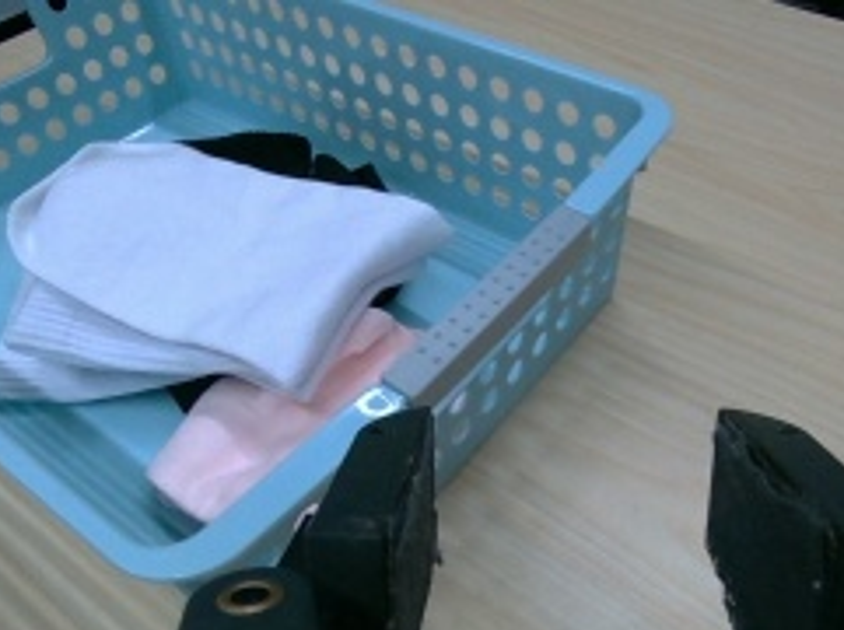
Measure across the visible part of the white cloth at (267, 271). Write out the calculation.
Actual span ≈ 13.2 cm
Edges: (26, 271), (414, 271)
Span in pixels = 414 − 26 = 388 px
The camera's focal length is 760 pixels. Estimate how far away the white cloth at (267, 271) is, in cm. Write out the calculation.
Depth = focal length × actual span / span in pixels = 760 × 13.2 / 388 = 25.9 cm
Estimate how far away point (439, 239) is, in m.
0.273
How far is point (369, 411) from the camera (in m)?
0.174
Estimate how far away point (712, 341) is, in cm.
29.5
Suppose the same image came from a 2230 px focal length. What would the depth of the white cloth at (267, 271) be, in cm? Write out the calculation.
Depth = focal length × actual span / span in pixels = 2230 × 13.2 / 388 = 75.9 cm
